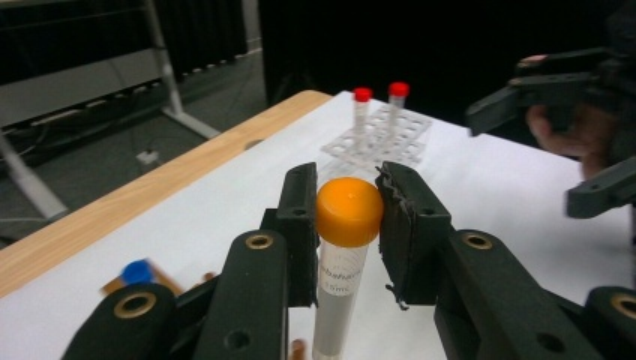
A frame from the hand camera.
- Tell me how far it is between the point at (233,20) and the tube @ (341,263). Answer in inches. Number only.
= 106.0
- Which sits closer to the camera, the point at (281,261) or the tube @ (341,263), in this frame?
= point at (281,261)
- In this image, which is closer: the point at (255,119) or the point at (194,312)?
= point at (194,312)
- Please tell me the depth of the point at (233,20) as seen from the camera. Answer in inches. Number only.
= 94.9
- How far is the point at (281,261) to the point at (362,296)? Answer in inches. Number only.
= 11.1
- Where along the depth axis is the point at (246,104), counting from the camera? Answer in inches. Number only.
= 79.1
